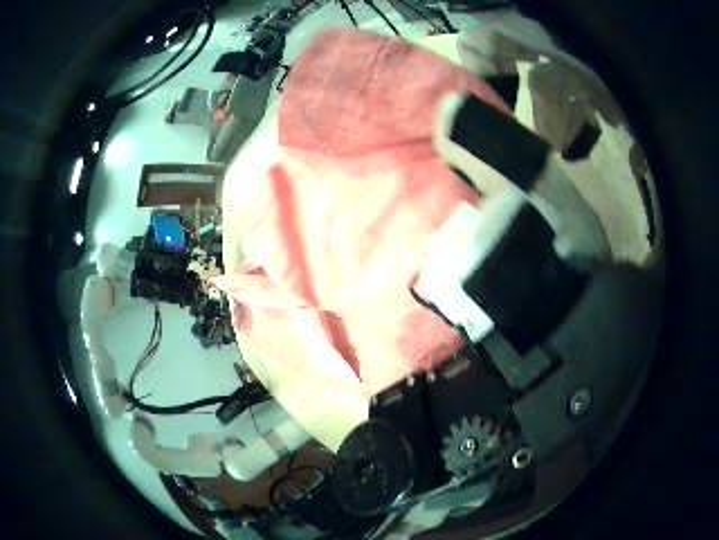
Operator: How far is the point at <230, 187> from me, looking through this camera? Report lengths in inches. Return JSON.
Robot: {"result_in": 17.1}
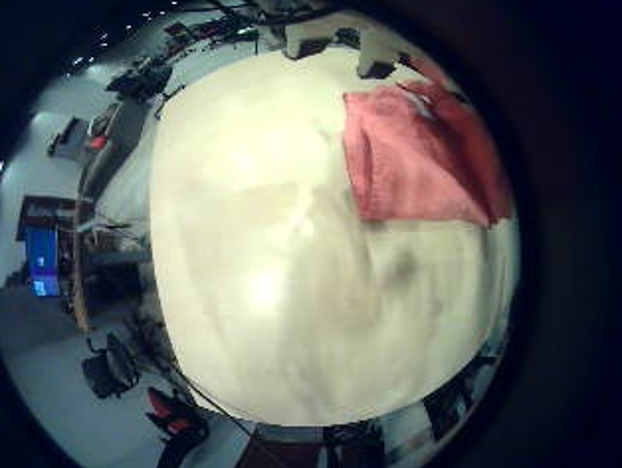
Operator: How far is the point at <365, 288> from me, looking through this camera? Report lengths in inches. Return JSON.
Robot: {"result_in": 6.0}
